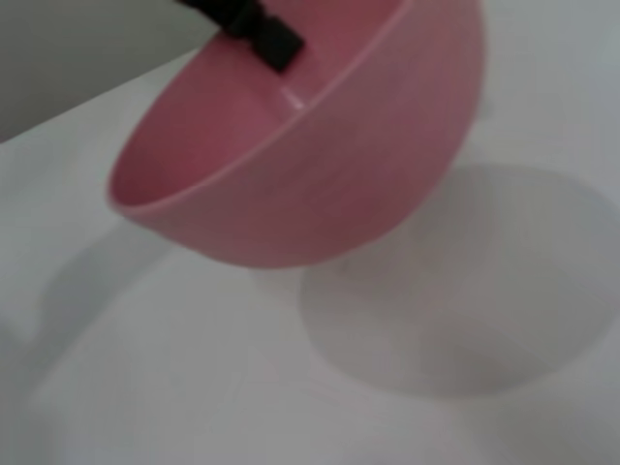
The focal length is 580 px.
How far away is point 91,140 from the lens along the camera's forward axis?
1.618 feet

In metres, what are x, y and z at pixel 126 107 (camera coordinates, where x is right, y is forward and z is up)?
(-0.167, 0.519, 0.112)

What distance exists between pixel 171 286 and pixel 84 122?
249mm

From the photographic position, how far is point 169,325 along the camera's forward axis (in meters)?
0.322

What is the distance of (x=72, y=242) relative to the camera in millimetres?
400

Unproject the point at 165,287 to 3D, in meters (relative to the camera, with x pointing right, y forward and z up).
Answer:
(-0.089, 0.344, -0.031)

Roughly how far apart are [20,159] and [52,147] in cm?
3.0

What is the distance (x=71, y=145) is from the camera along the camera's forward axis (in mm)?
497

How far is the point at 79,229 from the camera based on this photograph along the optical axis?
1.341 feet

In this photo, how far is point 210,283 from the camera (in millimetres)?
335

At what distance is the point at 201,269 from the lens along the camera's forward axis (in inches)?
13.59

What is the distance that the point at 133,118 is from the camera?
0.500m

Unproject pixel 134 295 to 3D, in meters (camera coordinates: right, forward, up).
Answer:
(-0.107, 0.346, -0.036)

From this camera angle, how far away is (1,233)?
0.431 m
